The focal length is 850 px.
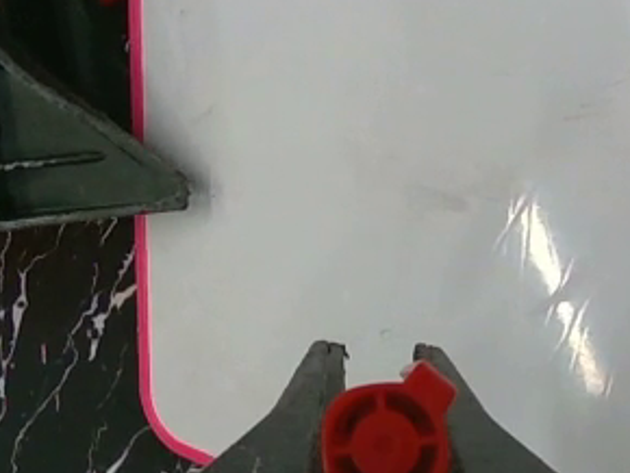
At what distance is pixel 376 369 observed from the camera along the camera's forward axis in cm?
30.9

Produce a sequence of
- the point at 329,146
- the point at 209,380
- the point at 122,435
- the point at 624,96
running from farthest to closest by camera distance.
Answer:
the point at 122,435
the point at 209,380
the point at 329,146
the point at 624,96

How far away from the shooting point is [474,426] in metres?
0.10

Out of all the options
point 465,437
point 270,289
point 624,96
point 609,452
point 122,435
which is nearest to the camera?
point 465,437

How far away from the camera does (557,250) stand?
25.5 cm

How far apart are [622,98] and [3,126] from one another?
22.9 cm

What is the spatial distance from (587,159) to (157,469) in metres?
0.27

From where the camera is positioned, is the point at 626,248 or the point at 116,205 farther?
the point at 116,205

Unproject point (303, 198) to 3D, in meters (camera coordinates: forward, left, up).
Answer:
(0.316, 0.004, 0.014)

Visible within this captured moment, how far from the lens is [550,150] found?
0.25 meters

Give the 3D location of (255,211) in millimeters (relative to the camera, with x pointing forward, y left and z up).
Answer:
(333, 22, 9)

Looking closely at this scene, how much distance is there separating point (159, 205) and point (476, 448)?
25.8 cm

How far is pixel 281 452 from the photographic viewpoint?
94 mm

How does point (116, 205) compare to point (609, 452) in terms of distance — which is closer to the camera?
point (609, 452)

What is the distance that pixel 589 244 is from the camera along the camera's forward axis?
0.25 m

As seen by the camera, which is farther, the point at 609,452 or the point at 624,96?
the point at 609,452

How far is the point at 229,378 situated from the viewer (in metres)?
0.36

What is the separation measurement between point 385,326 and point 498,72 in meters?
0.10

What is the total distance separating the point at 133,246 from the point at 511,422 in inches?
10.86

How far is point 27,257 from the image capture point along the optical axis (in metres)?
0.53

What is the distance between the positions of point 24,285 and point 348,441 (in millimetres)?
465

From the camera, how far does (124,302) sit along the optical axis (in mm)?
476

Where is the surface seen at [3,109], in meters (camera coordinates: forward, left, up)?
(0.335, 0.117, 0.048)
